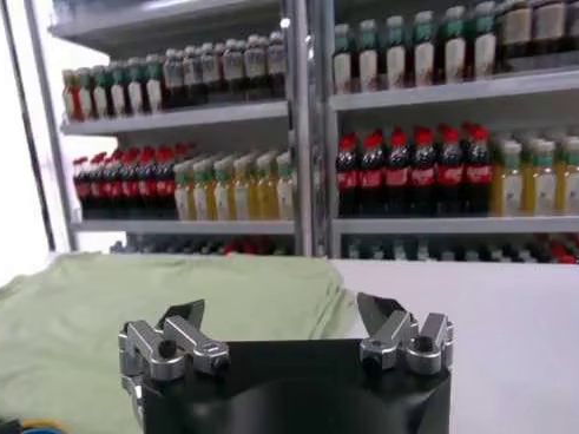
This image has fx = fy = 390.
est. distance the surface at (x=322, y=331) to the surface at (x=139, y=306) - 20.3 centimeters.
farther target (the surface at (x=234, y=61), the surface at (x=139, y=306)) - The surface at (x=234, y=61).
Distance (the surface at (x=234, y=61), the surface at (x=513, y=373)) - 76.2 centimeters.
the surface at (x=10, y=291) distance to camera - 46.0 centimeters.
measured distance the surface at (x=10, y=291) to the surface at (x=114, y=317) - 16.9 centimeters.
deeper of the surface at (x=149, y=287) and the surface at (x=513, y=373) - The surface at (x=149, y=287).
